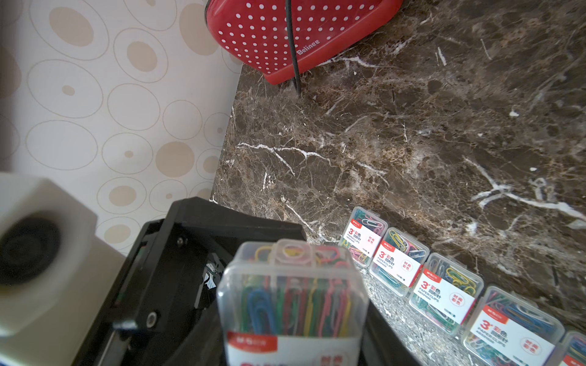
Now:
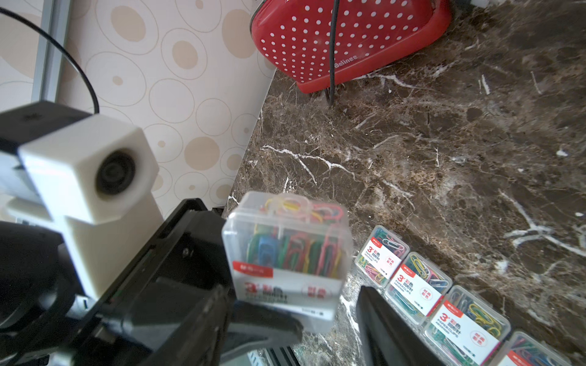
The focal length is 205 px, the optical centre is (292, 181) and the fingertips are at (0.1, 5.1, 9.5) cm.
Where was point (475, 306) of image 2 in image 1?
[451, 270]
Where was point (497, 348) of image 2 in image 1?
[474, 305]
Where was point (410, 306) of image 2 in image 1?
[393, 280]
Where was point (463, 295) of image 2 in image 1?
[440, 261]
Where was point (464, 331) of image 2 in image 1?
[443, 295]
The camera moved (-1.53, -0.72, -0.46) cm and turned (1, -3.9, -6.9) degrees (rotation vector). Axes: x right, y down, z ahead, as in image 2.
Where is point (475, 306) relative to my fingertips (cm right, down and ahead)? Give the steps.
Match in image 1: (451, 270)
Lens distortion: small, but non-square pixels can throw off triangulation
Depth ≈ 22.0 cm
Right of the camera ≈ 19.7 cm
Down from the camera ≈ 12.6 cm
Offset = (right, down, depth) - fingertips = (19.7, 12.6, 22.0) - (0.1, 5.1, 9.5) = (19.6, 7.5, 12.5) cm
Would closing now pinch that exact spot? no
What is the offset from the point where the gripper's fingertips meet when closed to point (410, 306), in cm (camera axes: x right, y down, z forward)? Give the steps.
Match in image 1: (393, 280)
Lens distortion: small, but non-square pixels can throw off triangulation
Depth ≈ 25.8 cm
Right of the camera ≈ 14.9 cm
Down from the camera ≈ 14.8 cm
Offset = (right, down, depth) - fingertips = (14.9, 14.8, 25.8) - (0.1, 5.1, 9.5) = (14.8, 9.7, 16.3) cm
Would closing now pinch that exact spot? no
